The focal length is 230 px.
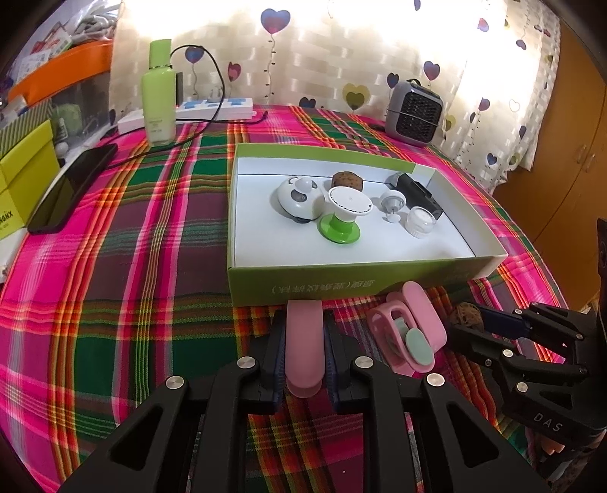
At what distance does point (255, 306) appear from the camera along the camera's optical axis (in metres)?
0.129

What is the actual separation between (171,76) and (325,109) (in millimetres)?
397

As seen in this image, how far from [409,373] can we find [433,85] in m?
0.737

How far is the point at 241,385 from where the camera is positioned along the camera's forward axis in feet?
0.223

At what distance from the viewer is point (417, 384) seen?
6.7 cm

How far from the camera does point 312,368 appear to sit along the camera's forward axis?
96mm

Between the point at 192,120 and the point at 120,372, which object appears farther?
the point at 192,120

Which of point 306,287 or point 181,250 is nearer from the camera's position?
point 306,287

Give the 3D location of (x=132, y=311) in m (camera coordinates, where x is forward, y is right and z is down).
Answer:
(0.112, -0.104, 0.032)

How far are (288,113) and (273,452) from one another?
49.0cm

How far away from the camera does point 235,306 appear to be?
127mm

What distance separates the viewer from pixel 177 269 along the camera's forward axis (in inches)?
5.37

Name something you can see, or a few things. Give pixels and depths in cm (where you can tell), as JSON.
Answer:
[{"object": "clear jar", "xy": [419, 221]}, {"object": "green box", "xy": [342, 283], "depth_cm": 12.5}, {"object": "plaid cloth", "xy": [133, 266], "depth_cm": 13.1}, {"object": "black block", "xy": [415, 192], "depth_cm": 21.9}, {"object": "open pink holder", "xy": [406, 334], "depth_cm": 11.2}, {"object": "pink case", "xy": [304, 343], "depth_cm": 10.1}]

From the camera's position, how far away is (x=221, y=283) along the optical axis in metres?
0.136

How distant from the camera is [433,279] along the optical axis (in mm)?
149

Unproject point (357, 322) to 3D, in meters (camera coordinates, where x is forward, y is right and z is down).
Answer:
(0.135, 0.033, 0.039)

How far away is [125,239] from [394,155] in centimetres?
37.4

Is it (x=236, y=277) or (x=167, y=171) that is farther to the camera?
(x=167, y=171)
